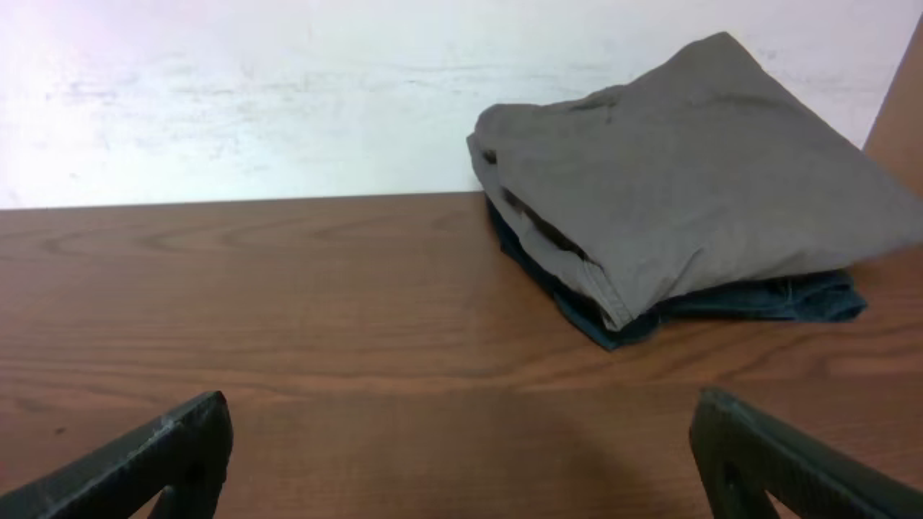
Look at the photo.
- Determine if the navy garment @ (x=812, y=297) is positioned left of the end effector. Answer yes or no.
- no
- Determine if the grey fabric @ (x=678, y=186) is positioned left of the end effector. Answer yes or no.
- no
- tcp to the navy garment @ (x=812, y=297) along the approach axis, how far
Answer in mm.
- 257mm
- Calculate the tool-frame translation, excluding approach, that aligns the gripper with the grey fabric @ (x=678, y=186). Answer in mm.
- right: 161mm, down: 24mm
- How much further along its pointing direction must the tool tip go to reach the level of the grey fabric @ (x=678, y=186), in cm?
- 26.3cm
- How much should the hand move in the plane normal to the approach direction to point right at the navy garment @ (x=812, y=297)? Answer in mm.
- right: 285mm, down: 113mm
